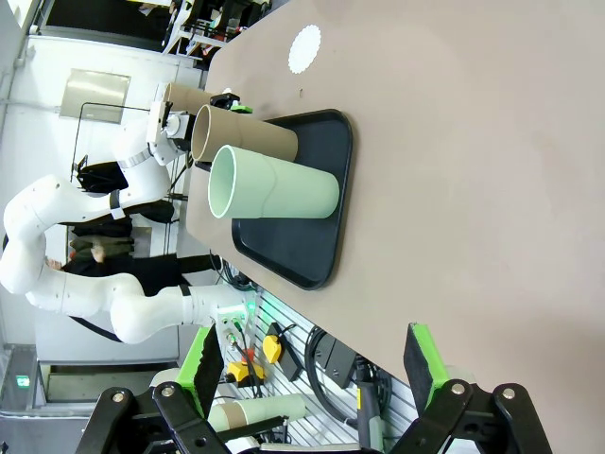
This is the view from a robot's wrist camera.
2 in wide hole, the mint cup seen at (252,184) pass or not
No
